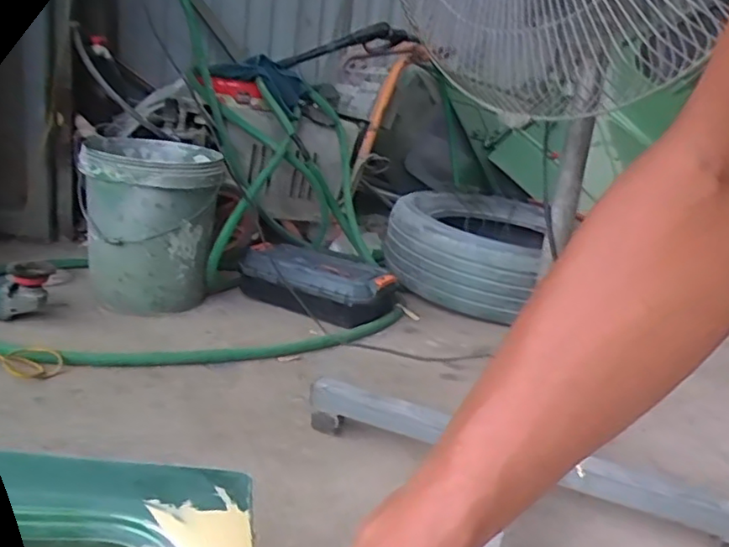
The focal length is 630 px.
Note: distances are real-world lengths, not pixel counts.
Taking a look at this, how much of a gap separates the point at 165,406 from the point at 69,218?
3.436 feet

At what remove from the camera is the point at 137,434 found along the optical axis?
3.186 feet

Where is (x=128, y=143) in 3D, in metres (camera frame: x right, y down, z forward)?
(-0.561, -0.309, 1.499)

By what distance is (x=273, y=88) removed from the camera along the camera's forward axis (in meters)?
1.780

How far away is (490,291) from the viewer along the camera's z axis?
1567 mm

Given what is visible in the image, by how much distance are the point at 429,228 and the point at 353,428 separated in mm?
691

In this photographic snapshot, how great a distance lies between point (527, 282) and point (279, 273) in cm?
61.0

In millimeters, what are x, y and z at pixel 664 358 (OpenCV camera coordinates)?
(130, 37, 273)

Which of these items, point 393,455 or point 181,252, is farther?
point 181,252

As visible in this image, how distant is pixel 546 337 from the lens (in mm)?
281

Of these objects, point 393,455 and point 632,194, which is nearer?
point 632,194

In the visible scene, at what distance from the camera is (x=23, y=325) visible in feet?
4.094

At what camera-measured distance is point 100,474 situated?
530mm

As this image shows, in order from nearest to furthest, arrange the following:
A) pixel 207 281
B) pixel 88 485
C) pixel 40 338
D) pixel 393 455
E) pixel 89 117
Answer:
pixel 88 485
pixel 393 455
pixel 40 338
pixel 207 281
pixel 89 117

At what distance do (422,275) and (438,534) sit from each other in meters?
1.346

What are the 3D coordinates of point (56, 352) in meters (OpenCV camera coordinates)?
(-0.555, 0.143, 1.135)

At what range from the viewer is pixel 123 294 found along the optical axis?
1.367m

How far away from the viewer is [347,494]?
0.891 m

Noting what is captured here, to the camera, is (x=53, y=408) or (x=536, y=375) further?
(x=53, y=408)

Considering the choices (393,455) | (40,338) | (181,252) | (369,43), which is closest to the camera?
(393,455)

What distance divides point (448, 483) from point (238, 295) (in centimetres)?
131.4

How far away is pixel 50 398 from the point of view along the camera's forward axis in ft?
3.349

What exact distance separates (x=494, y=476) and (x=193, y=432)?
0.818 metres
